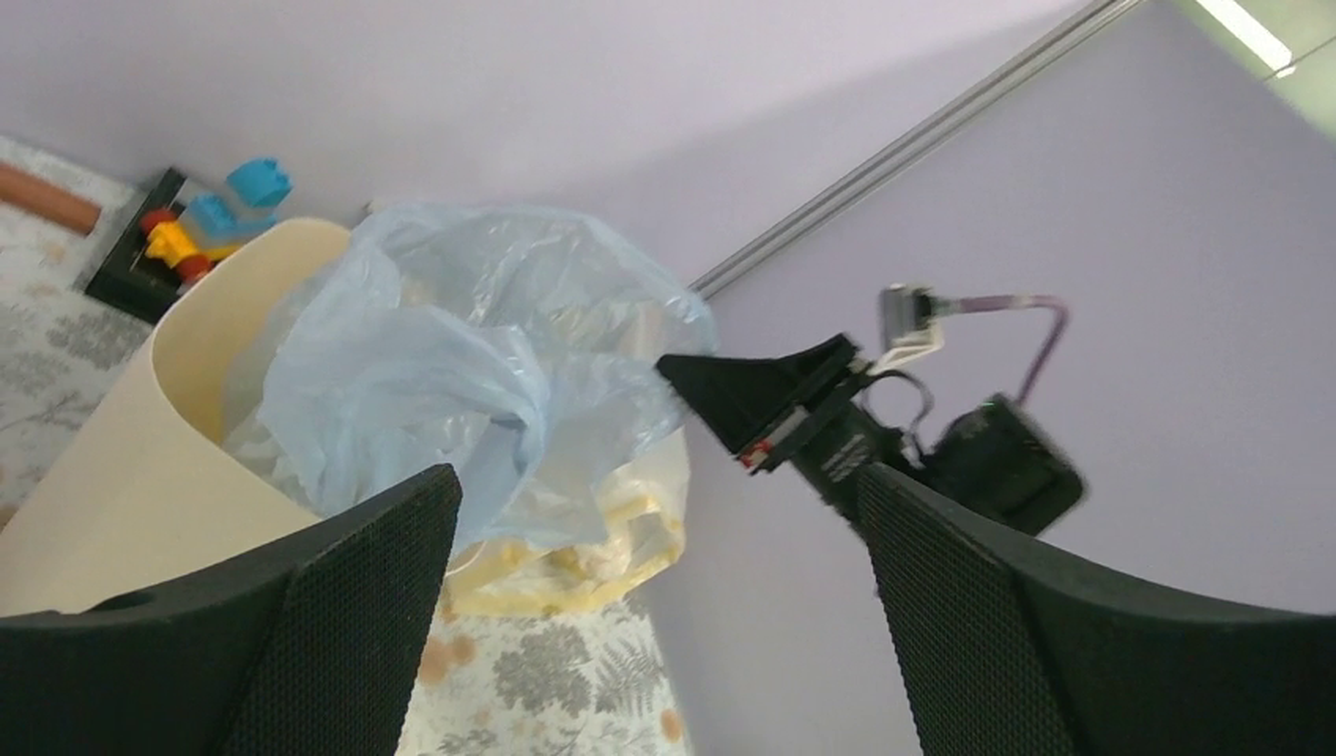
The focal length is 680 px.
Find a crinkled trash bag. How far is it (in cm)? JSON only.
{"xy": [460, 350], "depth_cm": 31.1}
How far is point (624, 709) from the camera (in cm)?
81.4
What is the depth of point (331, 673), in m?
0.093
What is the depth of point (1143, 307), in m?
0.780
